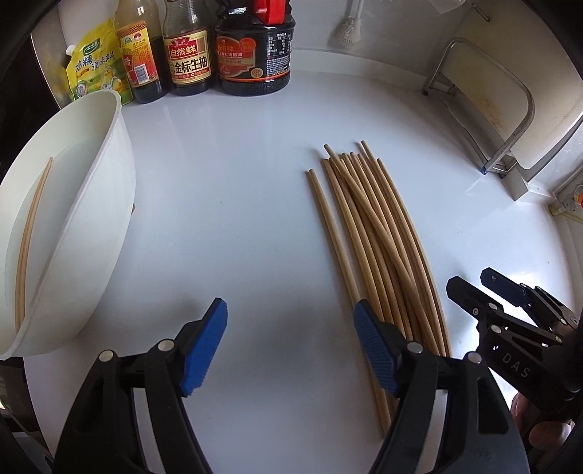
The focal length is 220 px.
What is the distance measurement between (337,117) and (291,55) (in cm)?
15.7

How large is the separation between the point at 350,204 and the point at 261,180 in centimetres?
7.9

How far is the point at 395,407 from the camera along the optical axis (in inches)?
4.72

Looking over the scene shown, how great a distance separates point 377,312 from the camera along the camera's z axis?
147 millimetres

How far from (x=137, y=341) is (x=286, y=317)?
11.5cm

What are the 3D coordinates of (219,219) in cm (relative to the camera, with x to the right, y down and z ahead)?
(-5.6, -1.9, 16.9)

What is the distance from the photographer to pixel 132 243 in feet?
0.506

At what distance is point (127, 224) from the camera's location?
5.84 inches

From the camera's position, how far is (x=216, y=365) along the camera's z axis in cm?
12.8

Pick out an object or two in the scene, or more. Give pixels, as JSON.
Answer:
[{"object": "white tub", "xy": [91, 226]}, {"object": "yellow seasoning pouch", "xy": [95, 65]}, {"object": "metal rack", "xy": [532, 108]}, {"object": "white brush", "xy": [349, 28]}]

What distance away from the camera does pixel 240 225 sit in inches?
6.65

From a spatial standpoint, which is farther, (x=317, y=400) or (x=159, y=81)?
(x=159, y=81)

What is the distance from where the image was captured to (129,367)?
0.061 m

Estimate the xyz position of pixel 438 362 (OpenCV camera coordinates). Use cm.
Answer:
(6.0, 4.8, 6.6)

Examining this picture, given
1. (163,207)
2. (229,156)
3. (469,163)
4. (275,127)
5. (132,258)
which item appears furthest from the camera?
(469,163)

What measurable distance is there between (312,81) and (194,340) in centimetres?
35.4

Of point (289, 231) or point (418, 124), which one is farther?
point (418, 124)

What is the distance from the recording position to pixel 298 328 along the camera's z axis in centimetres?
14.3
